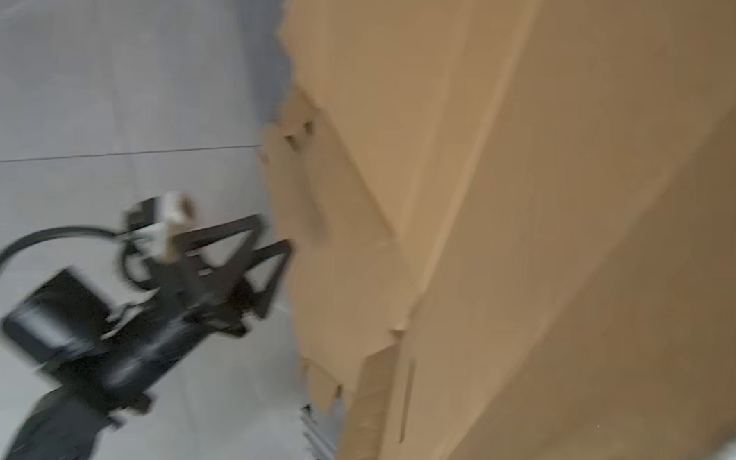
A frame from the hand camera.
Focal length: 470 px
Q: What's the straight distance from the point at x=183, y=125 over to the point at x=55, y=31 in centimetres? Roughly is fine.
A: 18 cm
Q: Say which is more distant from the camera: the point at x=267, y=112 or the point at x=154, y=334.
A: The point at x=267, y=112
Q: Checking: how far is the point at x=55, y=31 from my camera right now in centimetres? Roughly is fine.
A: 74 cm
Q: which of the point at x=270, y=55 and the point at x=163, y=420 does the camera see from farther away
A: The point at x=163, y=420
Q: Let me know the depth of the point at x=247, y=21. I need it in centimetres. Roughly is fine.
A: 73 cm
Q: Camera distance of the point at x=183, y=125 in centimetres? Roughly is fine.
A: 80 cm
